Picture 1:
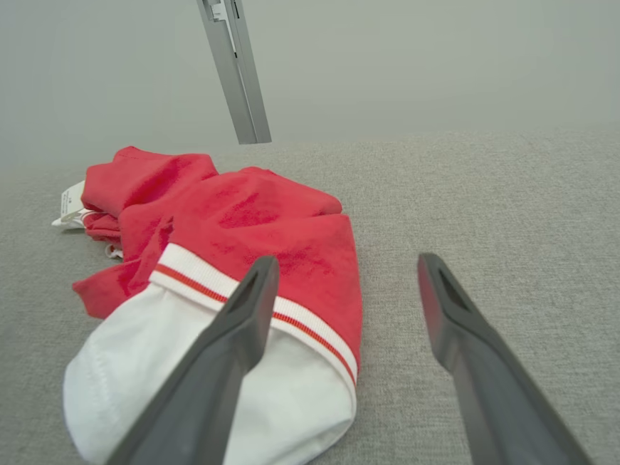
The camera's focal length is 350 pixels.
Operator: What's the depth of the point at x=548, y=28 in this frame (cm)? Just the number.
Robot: 55.1
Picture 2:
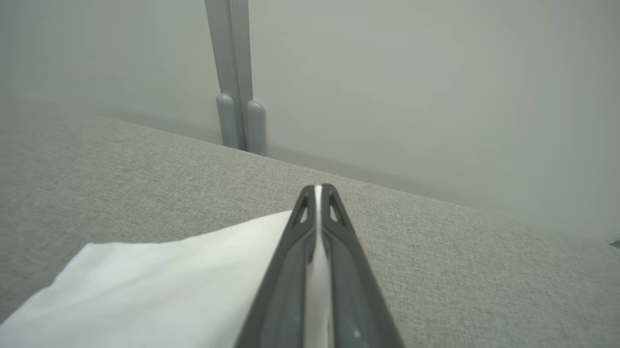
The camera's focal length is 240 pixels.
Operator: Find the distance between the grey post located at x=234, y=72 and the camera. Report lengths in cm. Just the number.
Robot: 44.6
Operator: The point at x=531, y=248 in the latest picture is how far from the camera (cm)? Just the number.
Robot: 22.5
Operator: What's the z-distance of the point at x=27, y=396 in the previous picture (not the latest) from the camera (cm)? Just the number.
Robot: 19.0
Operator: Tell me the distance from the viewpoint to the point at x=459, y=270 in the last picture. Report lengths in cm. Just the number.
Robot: 19.3
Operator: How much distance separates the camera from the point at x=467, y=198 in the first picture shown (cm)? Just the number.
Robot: 26.7
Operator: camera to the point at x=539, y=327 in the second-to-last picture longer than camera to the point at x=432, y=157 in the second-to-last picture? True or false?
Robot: False.
